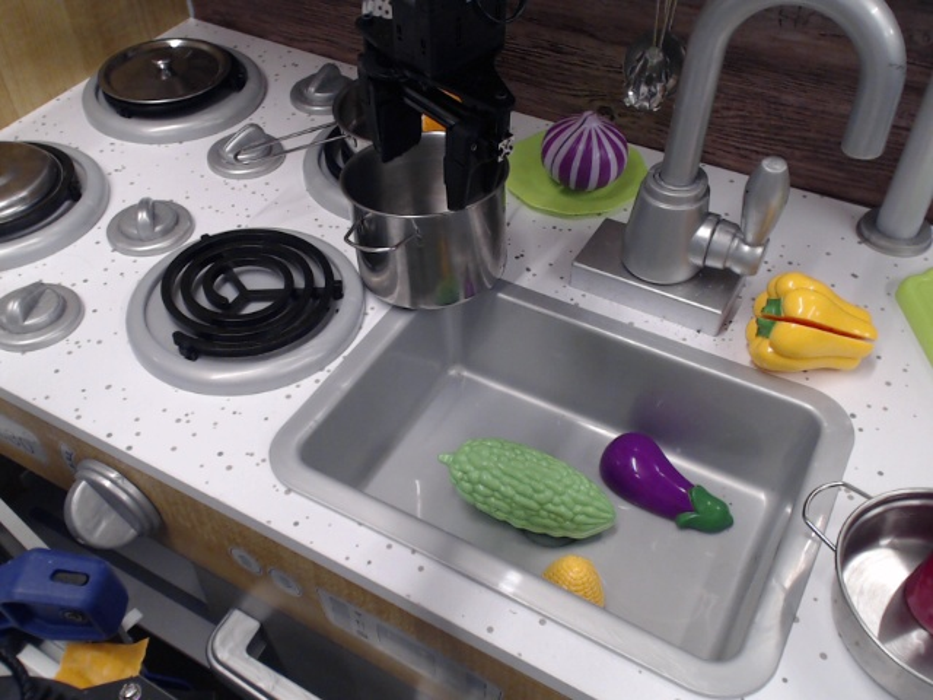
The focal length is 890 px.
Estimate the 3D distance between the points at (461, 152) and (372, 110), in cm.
6.6
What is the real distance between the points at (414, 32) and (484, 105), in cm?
4.5
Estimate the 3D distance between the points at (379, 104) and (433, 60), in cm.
5.8
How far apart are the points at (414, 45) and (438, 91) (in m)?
0.033
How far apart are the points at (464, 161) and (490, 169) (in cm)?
3.1
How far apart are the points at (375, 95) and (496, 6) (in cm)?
7.5
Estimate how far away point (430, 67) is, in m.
0.393
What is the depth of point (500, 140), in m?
0.398
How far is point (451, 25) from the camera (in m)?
0.385
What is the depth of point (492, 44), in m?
0.411
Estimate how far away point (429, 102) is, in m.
0.419
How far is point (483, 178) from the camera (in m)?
0.435
